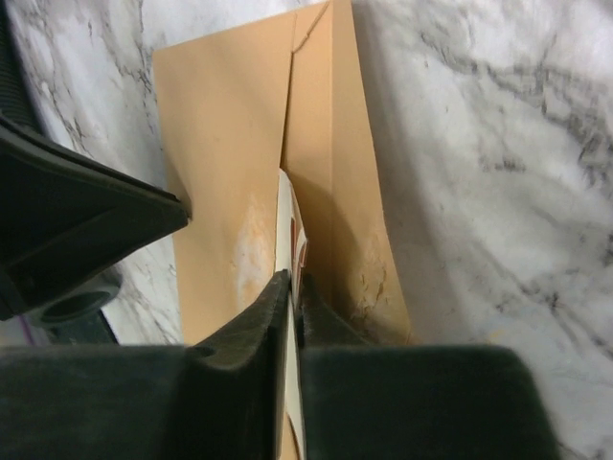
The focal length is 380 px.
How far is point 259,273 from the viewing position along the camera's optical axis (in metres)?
0.171

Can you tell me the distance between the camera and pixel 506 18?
10.2 centimetres

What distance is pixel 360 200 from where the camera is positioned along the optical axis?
0.423ft

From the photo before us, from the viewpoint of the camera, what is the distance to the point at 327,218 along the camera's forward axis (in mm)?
140

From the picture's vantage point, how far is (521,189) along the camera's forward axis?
10.8 cm

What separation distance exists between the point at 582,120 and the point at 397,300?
0.073 metres

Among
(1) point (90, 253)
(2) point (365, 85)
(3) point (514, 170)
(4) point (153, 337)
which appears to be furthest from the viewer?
(4) point (153, 337)

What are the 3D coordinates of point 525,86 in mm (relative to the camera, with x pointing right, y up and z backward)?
(59, 40, -102)

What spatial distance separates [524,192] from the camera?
0.353ft

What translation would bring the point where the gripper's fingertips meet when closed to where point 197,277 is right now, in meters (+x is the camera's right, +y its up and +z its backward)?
(-0.055, -0.005, -0.056)

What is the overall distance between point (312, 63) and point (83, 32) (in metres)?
0.182

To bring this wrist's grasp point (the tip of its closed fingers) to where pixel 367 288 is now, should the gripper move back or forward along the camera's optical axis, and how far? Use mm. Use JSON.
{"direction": "back", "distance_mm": 18}

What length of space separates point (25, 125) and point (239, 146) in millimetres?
228

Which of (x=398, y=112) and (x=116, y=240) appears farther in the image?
(x=116, y=240)

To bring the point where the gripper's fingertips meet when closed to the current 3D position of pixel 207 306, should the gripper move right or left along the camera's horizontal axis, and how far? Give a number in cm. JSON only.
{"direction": "left", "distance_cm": 5.0}

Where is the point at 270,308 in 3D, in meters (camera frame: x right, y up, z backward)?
(-0.011, -0.022, -0.107)

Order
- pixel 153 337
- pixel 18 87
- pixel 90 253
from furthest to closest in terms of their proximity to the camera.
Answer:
pixel 18 87 > pixel 153 337 > pixel 90 253

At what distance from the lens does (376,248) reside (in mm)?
128

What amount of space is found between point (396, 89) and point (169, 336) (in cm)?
20.6

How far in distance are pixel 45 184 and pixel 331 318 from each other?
0.396 ft

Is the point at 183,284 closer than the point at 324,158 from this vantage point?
No

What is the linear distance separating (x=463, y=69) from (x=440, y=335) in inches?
3.44

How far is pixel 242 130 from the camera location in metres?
0.161

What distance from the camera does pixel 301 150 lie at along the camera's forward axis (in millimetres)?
144

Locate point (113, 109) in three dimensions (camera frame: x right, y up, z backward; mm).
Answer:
(-120, 75, -228)

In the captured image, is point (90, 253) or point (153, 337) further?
point (153, 337)

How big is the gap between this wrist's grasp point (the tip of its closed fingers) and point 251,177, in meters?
0.049
